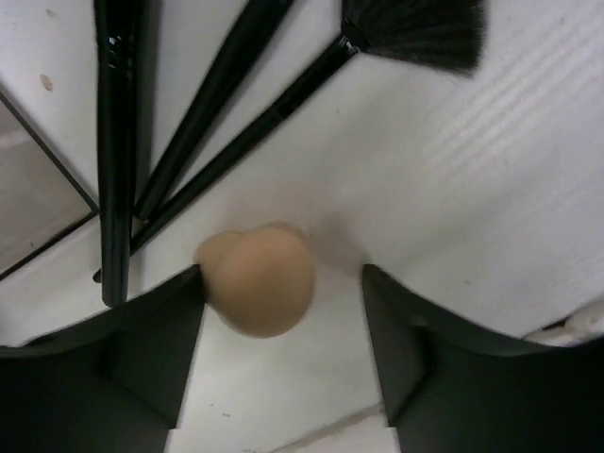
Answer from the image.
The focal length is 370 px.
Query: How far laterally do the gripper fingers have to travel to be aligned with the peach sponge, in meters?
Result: 0.010 left
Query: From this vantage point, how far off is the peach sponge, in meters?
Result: 0.126
